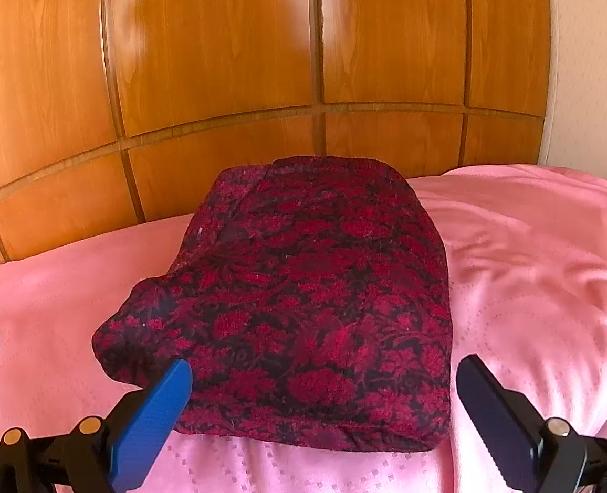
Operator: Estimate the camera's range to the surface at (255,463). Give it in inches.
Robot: Depth: 7.1 inches.
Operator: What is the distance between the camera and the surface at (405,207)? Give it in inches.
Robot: The camera is 9.2 inches from the surface at (405,207).
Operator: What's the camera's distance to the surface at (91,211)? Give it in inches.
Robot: Roughly 21.4 inches.
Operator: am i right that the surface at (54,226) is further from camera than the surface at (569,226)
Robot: yes
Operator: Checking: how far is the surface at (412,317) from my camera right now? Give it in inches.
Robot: Looks like 6.6 inches.
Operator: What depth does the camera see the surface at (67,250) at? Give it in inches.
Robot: Depth: 18.9 inches.
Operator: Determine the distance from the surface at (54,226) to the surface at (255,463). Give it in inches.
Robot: Looks like 24.2 inches.
